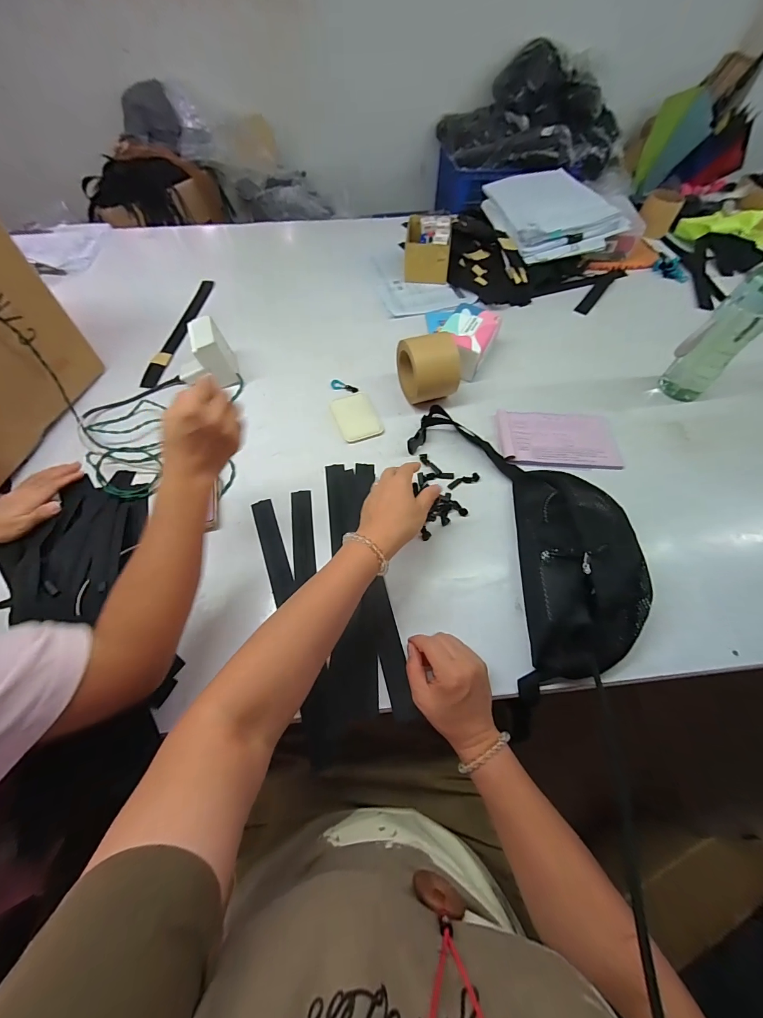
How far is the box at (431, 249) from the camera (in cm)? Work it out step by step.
Edge pixels: (429, 215), (423, 284)
Physical size ~ 16.2 cm
Size in the image = sqrt((429 - 423)**2 + (284 - 215)**2) = 69 px
Focal length ~ 360 px
Depth = focal length * physical size / size in the image = 360 * 16.2 / 69 = 84.5 cm
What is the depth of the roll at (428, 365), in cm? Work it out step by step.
Edge pixels: (429, 334), (429, 403)
Physical size ~ 12.1 cm
Size in the image = 403 - 334 = 69 px
Depth = focal length * physical size / size in the image = 360 * 12.1 / 69 = 63.1 cm
